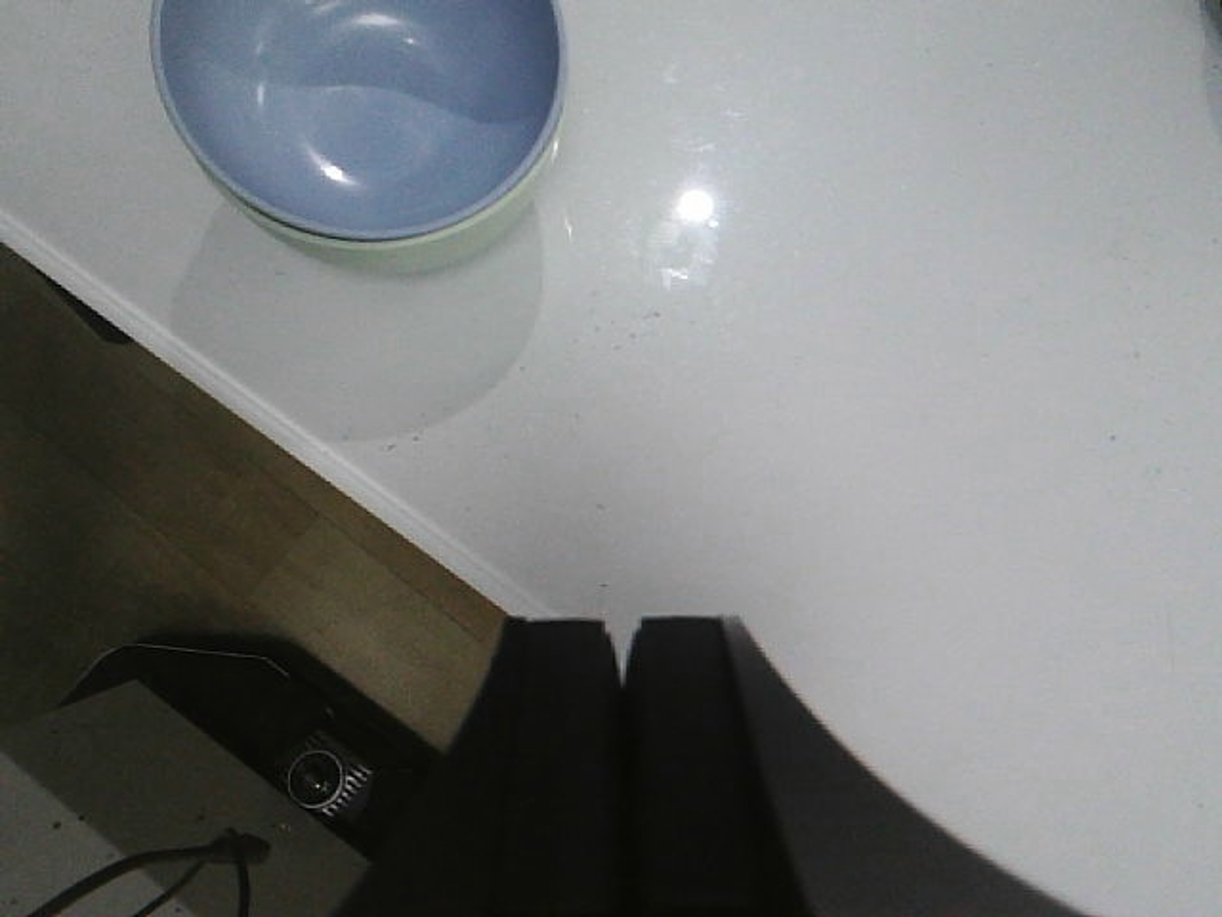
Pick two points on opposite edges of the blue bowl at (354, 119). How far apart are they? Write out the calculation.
Physical size ~ 12.6 cm
Edges: (172, 121), (558, 121)
Apparent size = 558 - 172 = 386 px
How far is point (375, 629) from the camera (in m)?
1.17
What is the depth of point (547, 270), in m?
0.38
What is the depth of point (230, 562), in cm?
119.4
